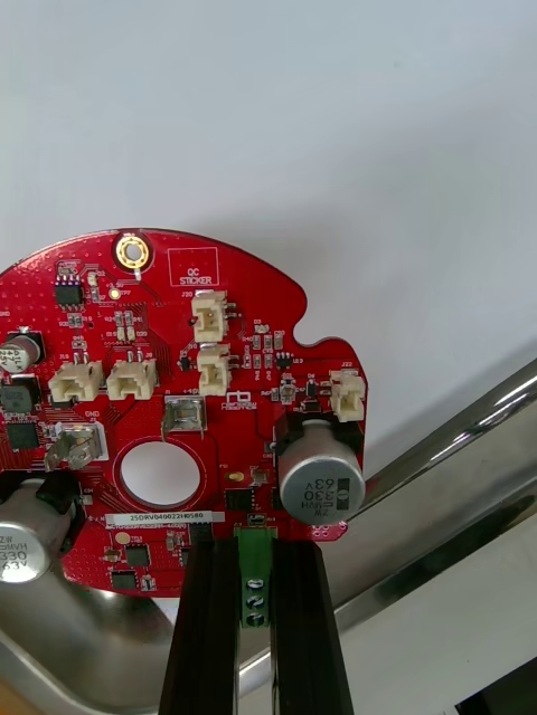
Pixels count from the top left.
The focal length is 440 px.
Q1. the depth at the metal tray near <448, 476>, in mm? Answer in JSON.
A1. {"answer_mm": 149}

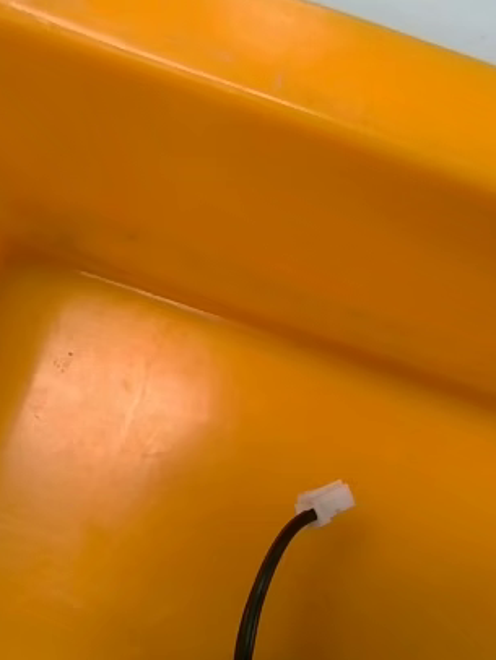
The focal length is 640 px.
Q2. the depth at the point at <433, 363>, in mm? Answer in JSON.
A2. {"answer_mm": 121}

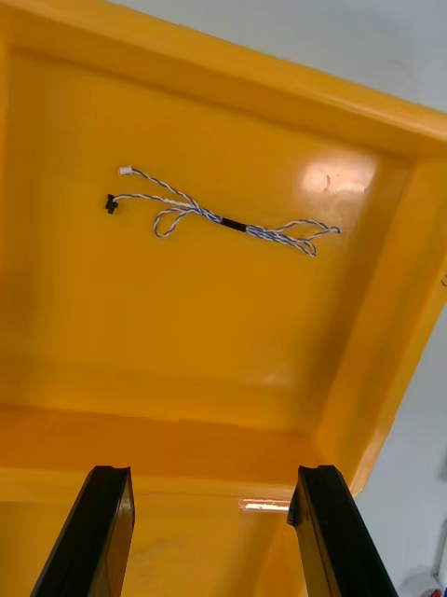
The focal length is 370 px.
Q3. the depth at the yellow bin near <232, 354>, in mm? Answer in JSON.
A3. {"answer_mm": 327}

